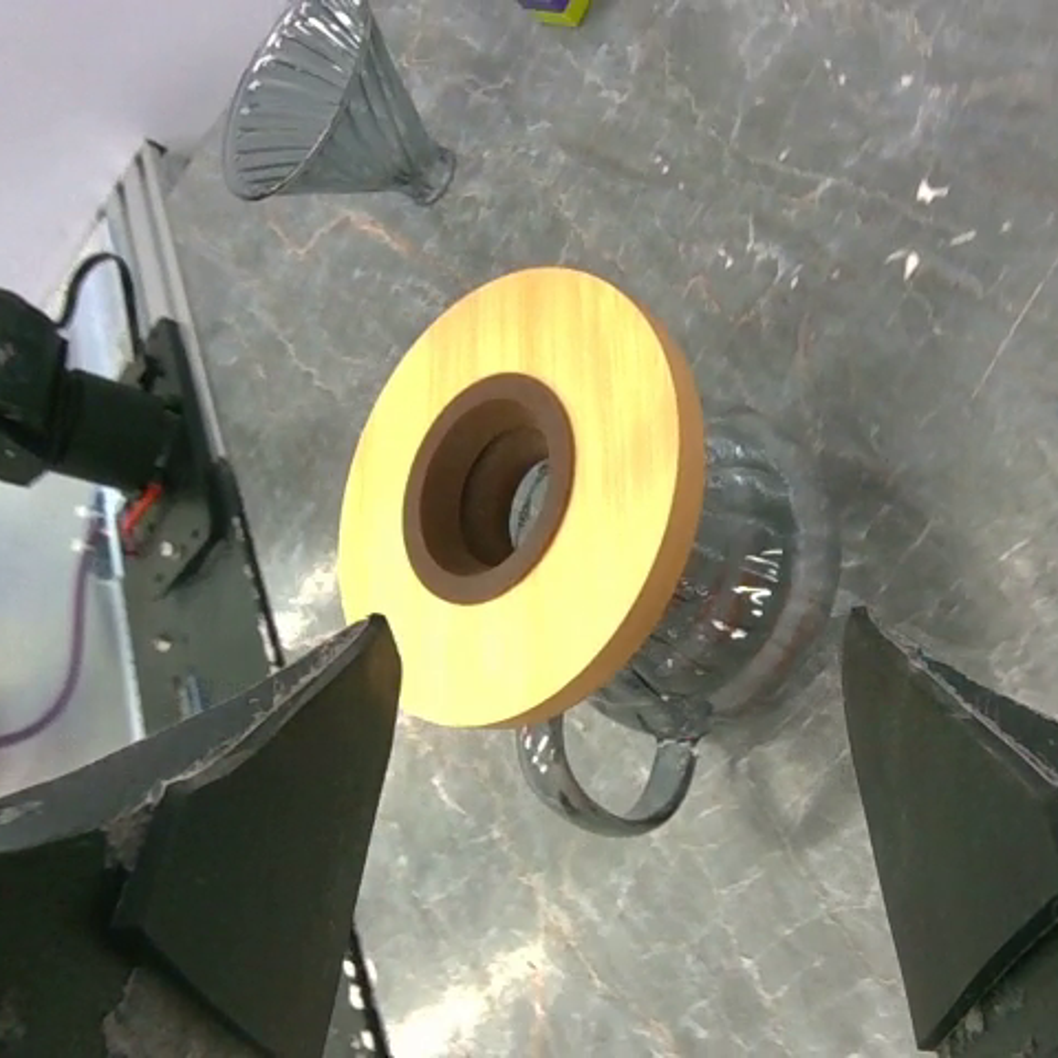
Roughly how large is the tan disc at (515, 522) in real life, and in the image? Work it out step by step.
True size: about 11.5 cm
Opposite edges: (448, 724), (597, 279)
Apparent size = sqrt((597 - 448)^2 + (724 - 279)^2) = 469 px
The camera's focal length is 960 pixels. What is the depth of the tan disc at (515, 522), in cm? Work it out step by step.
Distance from the camera = focal length * true size / apparent size = 960 * 11.5 / 469 = 23.5 cm
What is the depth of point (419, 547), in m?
0.253
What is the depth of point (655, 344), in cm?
21.9
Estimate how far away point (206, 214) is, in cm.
64.7
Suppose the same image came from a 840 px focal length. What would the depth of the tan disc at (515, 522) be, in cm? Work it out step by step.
Distance from the camera = focal length * true size / apparent size = 840 * 11.5 / 469 = 20.6 cm
